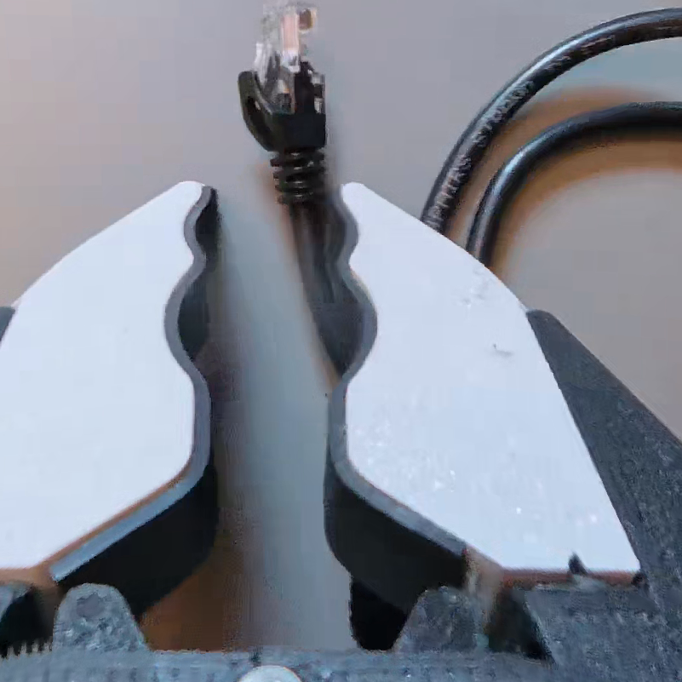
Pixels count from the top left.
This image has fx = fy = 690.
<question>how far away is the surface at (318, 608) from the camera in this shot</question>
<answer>0.155 meters</answer>
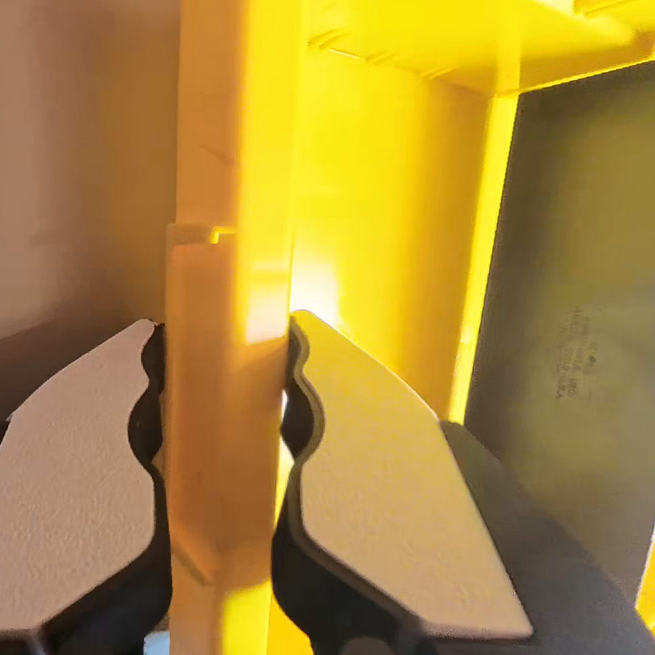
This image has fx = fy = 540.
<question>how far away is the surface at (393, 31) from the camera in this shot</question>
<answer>0.156 meters</answer>
